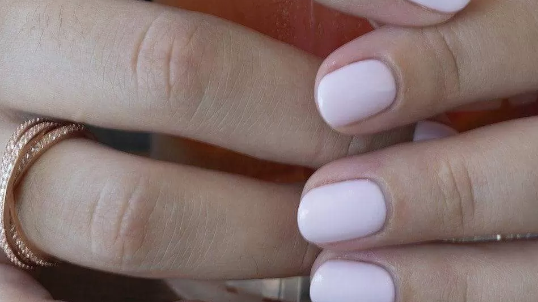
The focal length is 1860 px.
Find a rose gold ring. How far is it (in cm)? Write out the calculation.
Location: (15, 175)
Edges: (9, 261), (43, 118)
Apparent span = √((43 − 9)² + (261 − 118)²) = 147 px
Physical span ≈ 2.1 cm
Distance from the camera = focal length × physical span / apparent span = 1860 × 2.1 / 147 = 26.6 cm
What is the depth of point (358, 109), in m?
0.264
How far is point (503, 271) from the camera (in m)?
0.276
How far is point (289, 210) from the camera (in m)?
0.274
